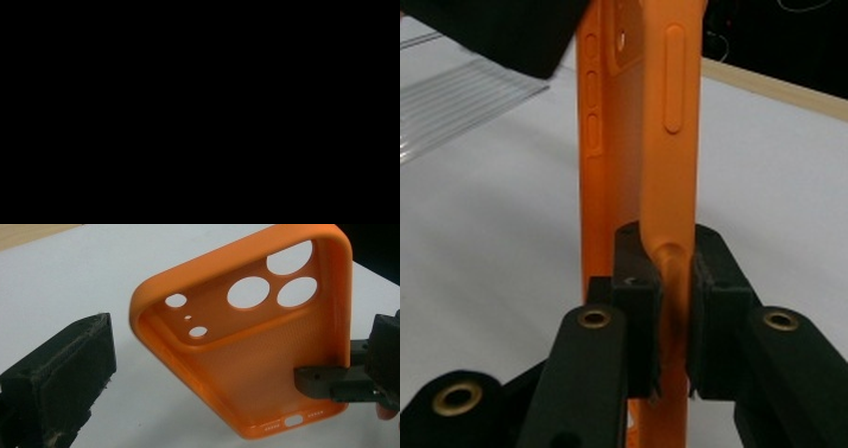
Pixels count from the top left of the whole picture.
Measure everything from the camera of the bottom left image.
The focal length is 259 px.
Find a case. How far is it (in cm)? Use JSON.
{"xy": [245, 341], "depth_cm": 11.6}
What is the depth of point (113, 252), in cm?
31.2
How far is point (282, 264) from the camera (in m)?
0.368
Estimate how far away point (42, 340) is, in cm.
21.9
